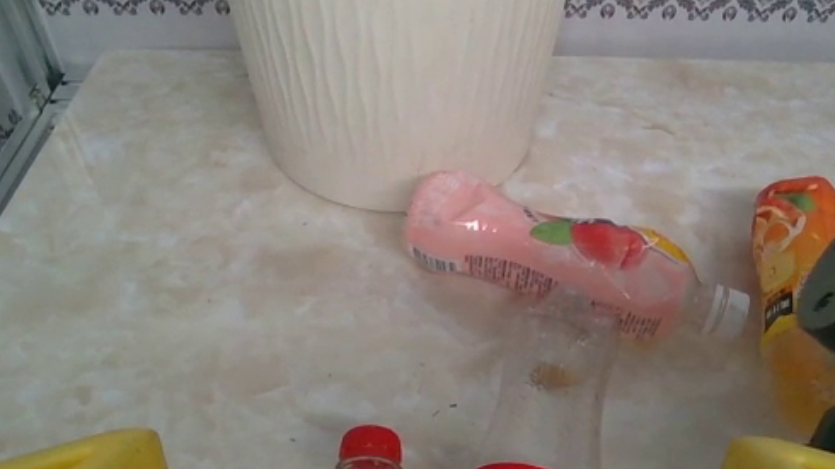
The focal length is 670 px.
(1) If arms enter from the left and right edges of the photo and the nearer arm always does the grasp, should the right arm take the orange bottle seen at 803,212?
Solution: yes
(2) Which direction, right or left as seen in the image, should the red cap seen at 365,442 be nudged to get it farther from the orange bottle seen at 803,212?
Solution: left
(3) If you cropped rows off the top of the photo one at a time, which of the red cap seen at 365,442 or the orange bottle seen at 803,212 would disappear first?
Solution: the orange bottle
